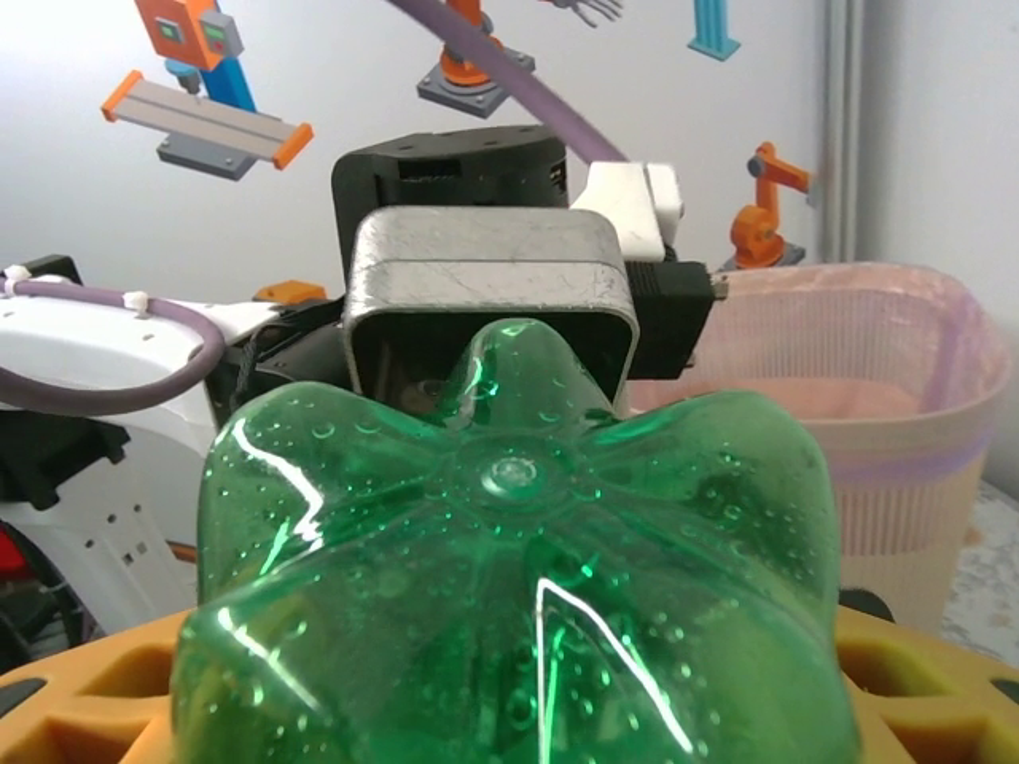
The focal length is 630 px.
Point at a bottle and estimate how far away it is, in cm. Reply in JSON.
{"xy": [515, 576], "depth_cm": 5.9}
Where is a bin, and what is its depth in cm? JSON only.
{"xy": [882, 357], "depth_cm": 52.0}
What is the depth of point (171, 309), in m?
0.271
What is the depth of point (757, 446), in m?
0.074
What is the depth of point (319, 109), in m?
0.628
